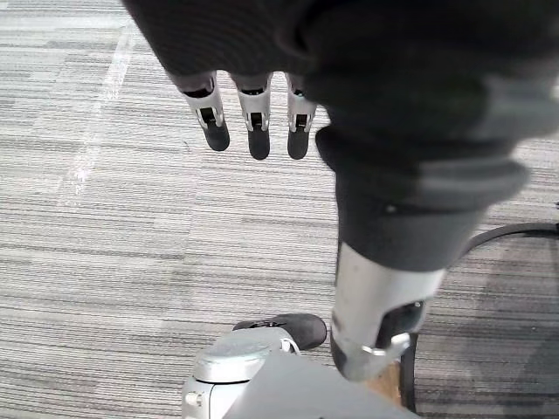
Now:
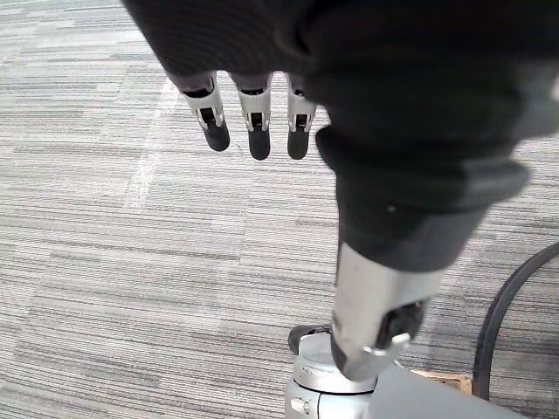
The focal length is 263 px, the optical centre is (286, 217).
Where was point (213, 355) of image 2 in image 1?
[154, 357]
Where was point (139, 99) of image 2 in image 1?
[77, 89]
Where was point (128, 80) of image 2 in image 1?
[66, 70]
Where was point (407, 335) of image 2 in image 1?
on the gripper
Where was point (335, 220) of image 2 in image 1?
[281, 218]
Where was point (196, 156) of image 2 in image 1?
[140, 152]
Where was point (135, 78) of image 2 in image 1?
[74, 67]
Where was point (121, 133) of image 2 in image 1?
[56, 125]
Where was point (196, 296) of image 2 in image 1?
[136, 297]
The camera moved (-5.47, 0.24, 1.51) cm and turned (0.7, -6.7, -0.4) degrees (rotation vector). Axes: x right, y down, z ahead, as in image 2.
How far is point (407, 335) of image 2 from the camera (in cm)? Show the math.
Same point in image 1: it moves with the camera, so can't triangulate
Depth by eye ≈ 10.8 cm
